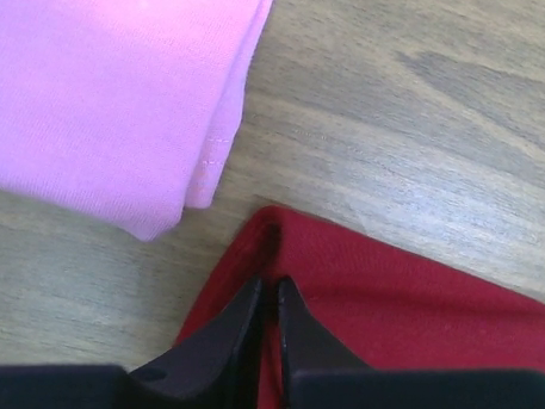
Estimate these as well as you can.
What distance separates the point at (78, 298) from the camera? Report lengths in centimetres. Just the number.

15.0

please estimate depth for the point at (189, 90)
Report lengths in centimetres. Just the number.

12.1

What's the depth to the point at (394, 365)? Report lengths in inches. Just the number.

6.5

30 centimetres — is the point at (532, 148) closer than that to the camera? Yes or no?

Yes

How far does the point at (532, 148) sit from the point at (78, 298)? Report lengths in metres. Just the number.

0.162

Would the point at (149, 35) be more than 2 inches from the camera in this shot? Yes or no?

Yes

